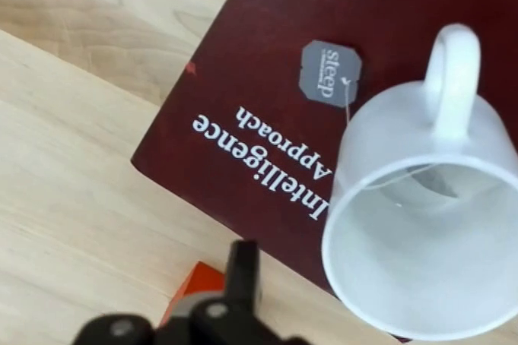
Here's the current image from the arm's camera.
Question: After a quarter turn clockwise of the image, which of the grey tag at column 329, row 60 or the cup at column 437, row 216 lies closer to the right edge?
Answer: the grey tag

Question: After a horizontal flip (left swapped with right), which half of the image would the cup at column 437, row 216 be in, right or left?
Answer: left

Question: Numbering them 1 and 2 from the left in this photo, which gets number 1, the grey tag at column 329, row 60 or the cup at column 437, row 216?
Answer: the grey tag

